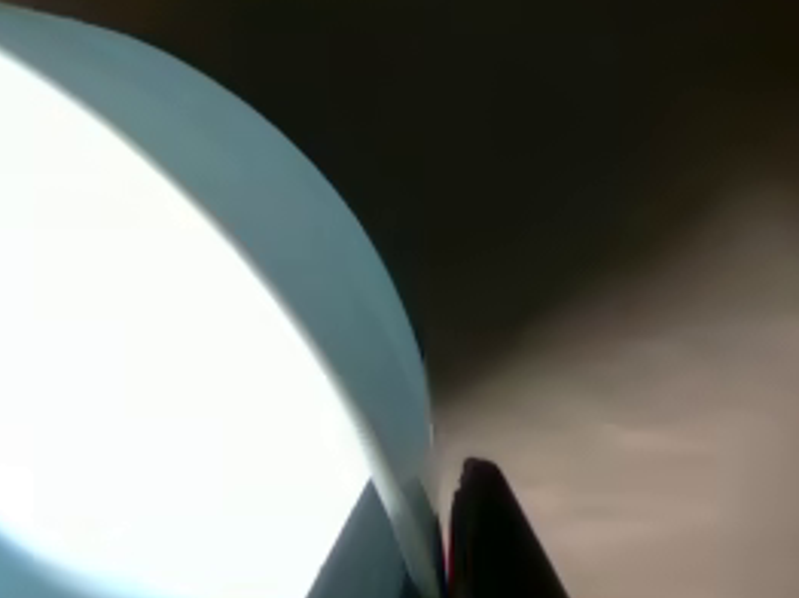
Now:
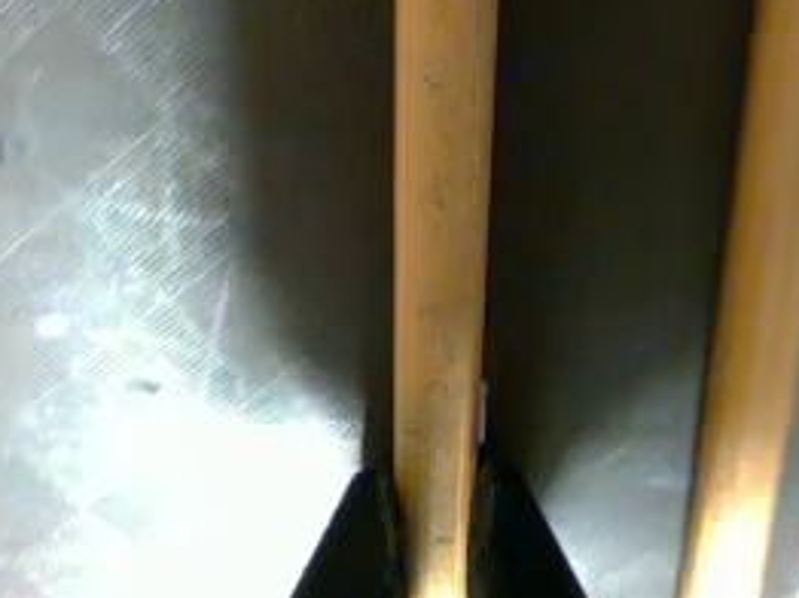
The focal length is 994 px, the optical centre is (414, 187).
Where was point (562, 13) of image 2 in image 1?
out of view
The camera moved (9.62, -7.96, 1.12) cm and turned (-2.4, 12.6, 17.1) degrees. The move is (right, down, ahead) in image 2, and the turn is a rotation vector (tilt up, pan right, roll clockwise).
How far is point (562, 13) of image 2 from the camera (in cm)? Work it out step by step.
In image 1: out of view, so can't triangulate
Estimated depth ≈ 7.7 cm
